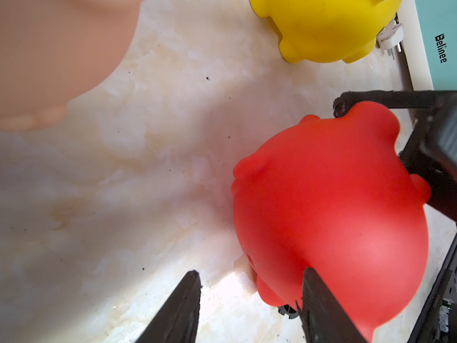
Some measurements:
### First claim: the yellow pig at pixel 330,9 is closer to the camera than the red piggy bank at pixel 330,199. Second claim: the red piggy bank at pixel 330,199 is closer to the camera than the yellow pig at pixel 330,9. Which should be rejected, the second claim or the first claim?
the first claim

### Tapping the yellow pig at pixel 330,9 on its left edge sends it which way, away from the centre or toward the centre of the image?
away from the centre

